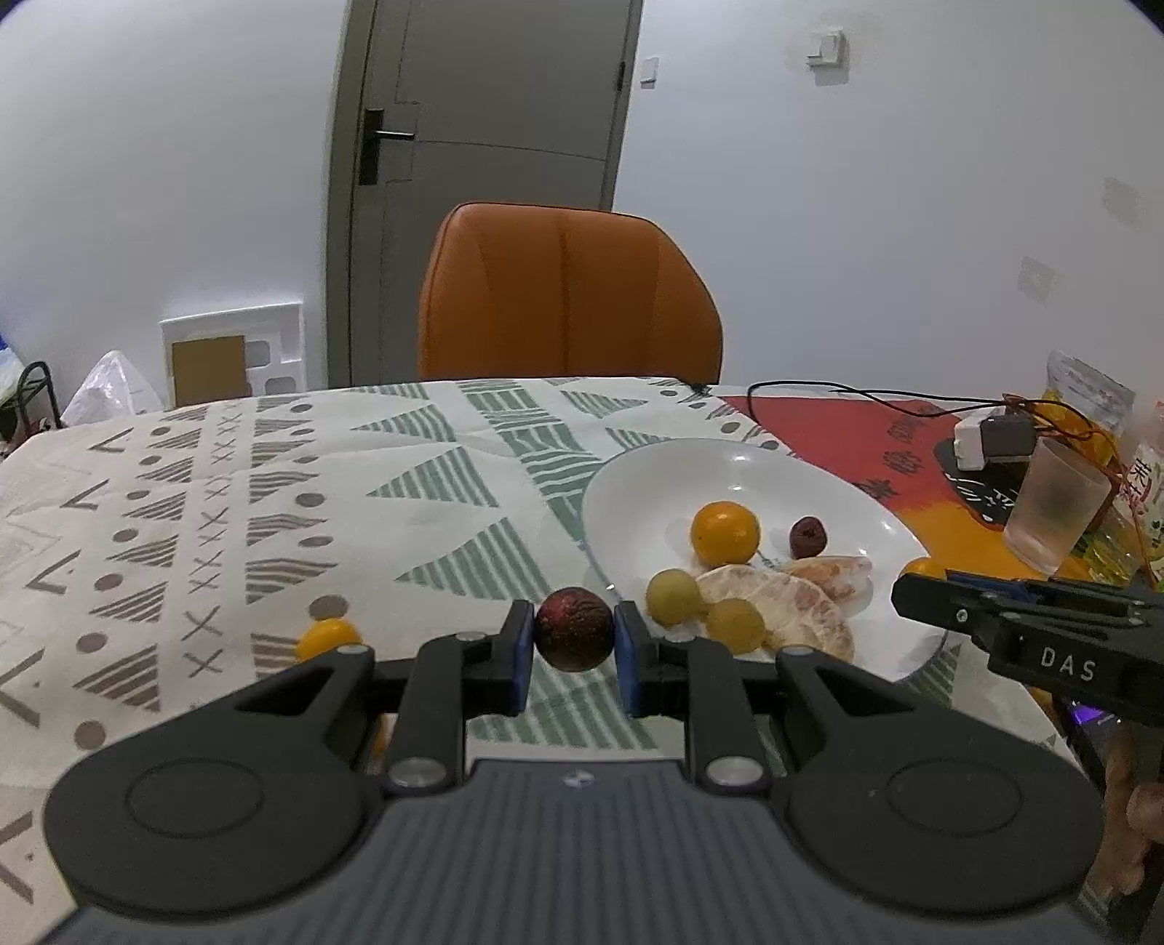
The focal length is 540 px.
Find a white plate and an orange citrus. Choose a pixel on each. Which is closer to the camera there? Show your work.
White plate: at (735, 466), depth ≈ 34.7 cm
Orange citrus: at (724, 533), depth ≈ 27.7 cm
Depths: 27.7 < 34.7
Closer: orange citrus
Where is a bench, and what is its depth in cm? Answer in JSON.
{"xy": [219, 509], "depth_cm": 27.5}
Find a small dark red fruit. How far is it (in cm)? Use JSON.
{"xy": [808, 536], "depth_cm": 29.8}
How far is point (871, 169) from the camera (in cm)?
76.0
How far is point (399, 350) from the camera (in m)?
1.59
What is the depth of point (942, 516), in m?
0.41
